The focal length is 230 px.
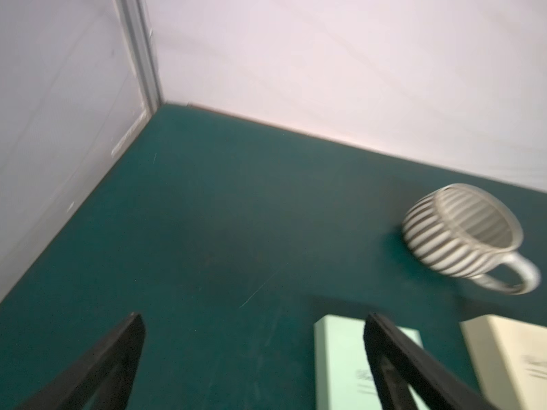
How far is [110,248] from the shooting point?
0.27m

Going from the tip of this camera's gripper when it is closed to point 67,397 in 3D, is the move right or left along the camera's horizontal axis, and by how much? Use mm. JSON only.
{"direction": "left", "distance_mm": 45}

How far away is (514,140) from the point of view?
1.387ft

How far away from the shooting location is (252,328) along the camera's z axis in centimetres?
24.7

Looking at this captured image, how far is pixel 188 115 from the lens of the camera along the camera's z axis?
443 mm

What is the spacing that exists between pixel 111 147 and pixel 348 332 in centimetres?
43.7

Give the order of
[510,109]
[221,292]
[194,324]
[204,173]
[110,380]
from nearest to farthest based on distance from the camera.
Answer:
1. [110,380]
2. [194,324]
3. [221,292]
4. [204,173]
5. [510,109]

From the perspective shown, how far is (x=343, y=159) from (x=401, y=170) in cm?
11.0

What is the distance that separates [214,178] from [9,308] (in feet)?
0.88

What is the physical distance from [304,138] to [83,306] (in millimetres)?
409

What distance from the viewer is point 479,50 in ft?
1.12

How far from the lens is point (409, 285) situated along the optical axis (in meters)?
0.30

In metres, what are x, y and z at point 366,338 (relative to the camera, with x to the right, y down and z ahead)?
(0.039, 0.053, 0.101)

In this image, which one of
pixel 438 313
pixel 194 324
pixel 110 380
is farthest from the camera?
pixel 438 313

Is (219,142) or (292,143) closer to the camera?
(219,142)

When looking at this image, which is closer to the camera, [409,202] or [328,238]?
[328,238]

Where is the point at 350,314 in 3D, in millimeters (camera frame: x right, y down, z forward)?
(87, 117, 273)

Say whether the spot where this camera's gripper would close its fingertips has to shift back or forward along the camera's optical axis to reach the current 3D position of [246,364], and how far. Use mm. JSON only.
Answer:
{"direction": "forward", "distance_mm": 132}

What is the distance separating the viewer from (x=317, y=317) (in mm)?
265

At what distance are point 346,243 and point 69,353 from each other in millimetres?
329

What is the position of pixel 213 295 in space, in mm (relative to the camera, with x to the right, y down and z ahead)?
(-69, 97, 259)

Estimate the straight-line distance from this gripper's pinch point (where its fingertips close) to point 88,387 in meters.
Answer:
0.06

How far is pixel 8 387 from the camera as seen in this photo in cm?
18.8

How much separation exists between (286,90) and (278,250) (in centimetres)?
26.9

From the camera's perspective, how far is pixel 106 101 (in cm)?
34.8

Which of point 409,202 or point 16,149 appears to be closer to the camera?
point 16,149

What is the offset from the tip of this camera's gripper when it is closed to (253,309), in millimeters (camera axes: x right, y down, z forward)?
(-17, 61, 162)
